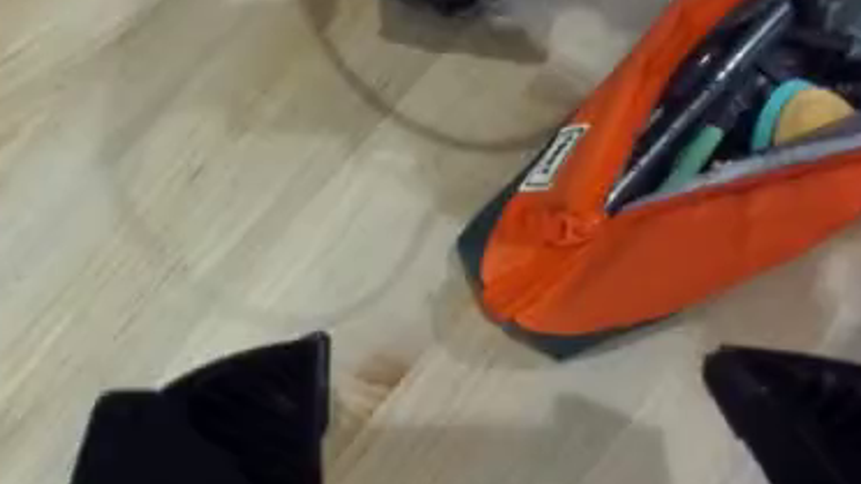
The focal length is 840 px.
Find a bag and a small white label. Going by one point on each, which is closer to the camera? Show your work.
Bag: at (616, 237), depth: about 32.4 cm
Small white label: at (538, 179), depth: about 37.3 cm
Compare the depths: 32.4 < 37.3
Closer: bag
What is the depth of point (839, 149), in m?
0.330
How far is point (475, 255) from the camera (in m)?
0.406
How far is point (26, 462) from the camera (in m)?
0.396
